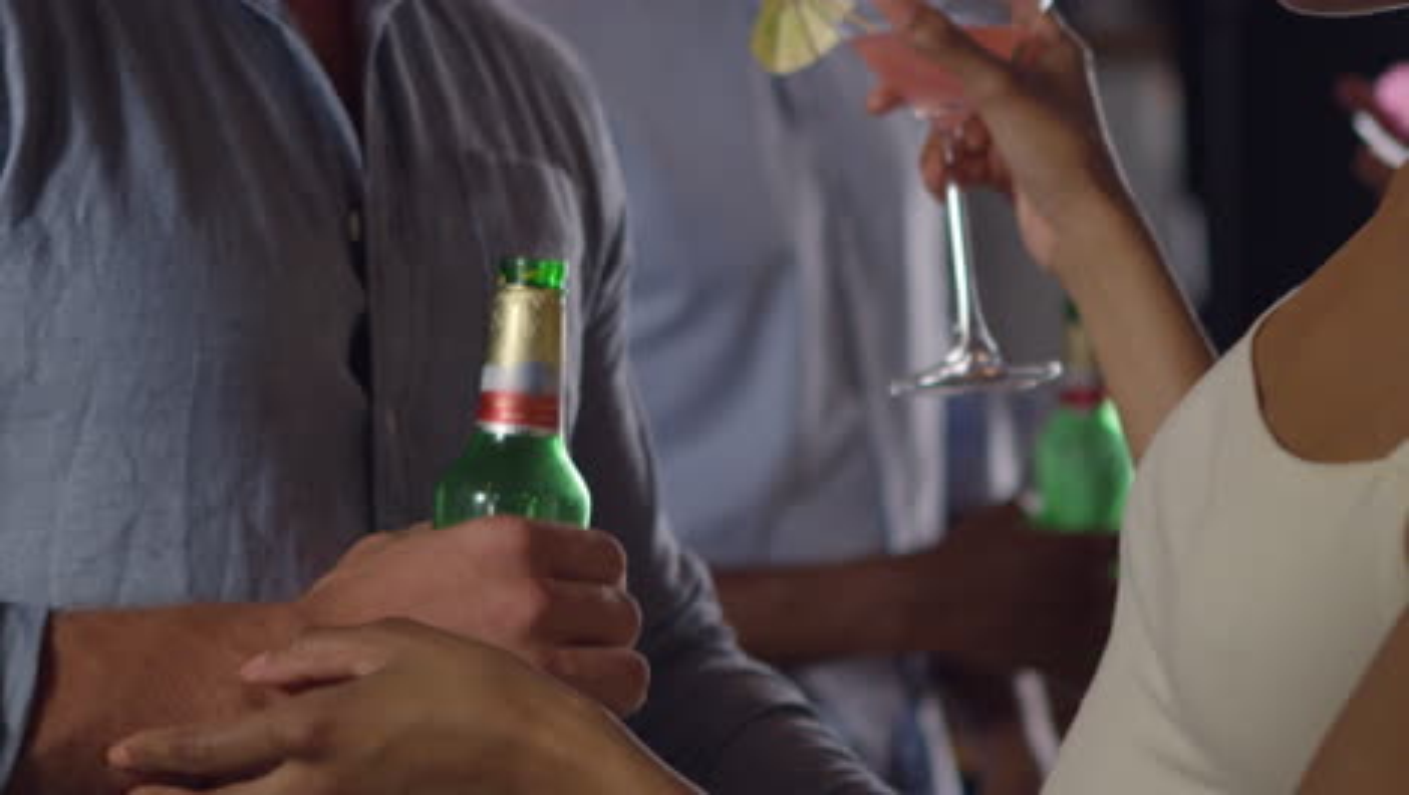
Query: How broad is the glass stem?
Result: 0.01 m
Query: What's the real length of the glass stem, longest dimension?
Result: 0.10 m
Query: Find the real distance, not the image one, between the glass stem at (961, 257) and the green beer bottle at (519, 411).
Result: 0.48 m
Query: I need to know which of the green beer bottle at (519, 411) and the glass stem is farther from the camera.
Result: the glass stem
